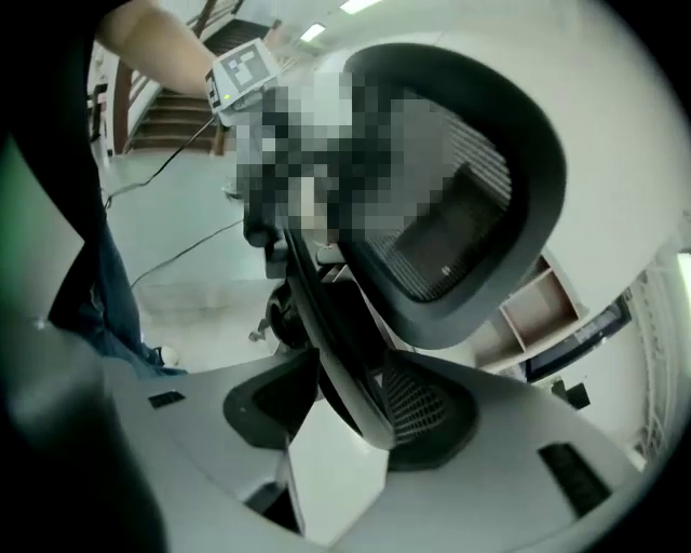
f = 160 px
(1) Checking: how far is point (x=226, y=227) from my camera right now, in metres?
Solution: 1.044 m
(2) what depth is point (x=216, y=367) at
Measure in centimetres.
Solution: 74.6 cm
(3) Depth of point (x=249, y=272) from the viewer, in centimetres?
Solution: 102.0 cm
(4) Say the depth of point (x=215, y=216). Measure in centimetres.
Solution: 104.1 cm
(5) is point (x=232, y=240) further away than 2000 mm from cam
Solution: nope
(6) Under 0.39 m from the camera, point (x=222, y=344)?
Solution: nope
